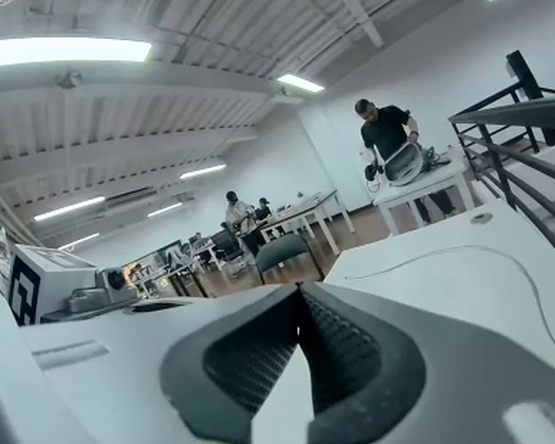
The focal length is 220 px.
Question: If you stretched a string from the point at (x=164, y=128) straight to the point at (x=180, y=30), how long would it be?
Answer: roughly 6.3ft

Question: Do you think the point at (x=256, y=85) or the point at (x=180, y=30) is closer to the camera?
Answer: the point at (x=180, y=30)

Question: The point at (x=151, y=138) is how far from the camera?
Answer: roughly 10.2ft

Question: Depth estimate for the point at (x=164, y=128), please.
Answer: roughly 10.2ft

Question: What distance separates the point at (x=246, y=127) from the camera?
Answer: roughly 14.8ft

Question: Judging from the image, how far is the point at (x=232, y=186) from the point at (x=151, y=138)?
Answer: roughly 8.3ft

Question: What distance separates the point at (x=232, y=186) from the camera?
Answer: roughly 17.9ft

